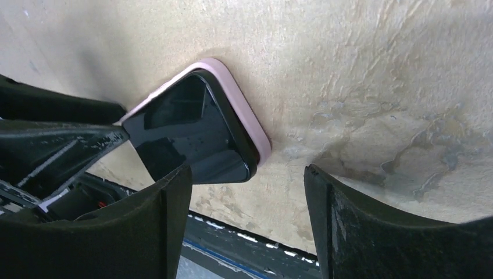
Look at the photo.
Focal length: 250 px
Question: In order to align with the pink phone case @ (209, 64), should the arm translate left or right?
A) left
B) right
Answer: A

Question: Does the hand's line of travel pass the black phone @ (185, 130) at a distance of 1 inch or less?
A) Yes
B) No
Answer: B

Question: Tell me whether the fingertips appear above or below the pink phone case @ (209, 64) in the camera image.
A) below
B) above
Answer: A

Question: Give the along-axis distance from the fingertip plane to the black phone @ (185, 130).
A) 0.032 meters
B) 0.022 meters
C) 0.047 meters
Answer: A

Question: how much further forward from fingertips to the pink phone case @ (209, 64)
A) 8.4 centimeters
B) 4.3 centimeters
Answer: B

